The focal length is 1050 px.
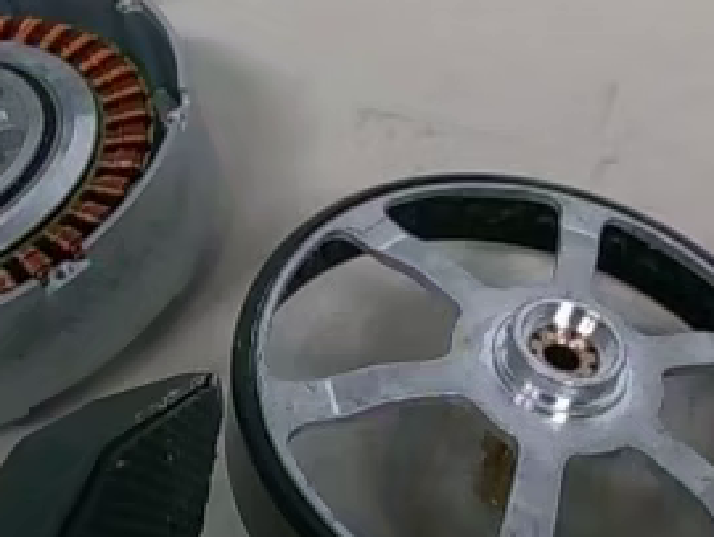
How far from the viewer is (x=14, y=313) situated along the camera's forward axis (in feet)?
0.463

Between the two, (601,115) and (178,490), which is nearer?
(178,490)

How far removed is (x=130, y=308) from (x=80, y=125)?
32 millimetres

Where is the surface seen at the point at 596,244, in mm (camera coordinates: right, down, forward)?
(33, -3, 142)

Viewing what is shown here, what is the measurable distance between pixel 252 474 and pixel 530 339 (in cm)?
3.7

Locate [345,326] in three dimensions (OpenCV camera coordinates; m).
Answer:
(-0.001, 0.009, 0.159)

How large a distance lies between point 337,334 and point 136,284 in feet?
0.099

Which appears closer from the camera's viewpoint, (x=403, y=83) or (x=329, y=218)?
(x=329, y=218)

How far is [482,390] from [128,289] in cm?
5.7

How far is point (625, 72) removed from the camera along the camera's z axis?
19.6 cm

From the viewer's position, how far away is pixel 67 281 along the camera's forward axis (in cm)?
14.3

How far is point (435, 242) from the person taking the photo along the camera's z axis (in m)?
0.149

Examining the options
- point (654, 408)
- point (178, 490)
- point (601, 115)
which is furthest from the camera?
point (601, 115)

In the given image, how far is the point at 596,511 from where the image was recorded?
13.7 cm

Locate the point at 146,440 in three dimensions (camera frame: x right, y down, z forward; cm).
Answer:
(-1.6, 1.4, 8.4)

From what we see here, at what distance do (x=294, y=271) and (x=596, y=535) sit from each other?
5.3 cm

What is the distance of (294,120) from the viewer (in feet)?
0.628

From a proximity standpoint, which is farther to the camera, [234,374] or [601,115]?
[601,115]

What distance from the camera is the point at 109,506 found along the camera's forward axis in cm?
7.5

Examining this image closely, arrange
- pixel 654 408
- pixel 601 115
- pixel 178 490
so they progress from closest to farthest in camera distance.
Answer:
1. pixel 178 490
2. pixel 654 408
3. pixel 601 115

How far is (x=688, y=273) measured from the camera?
14.3 cm

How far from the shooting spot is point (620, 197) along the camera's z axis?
0.176 meters

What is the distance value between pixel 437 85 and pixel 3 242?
0.274 ft
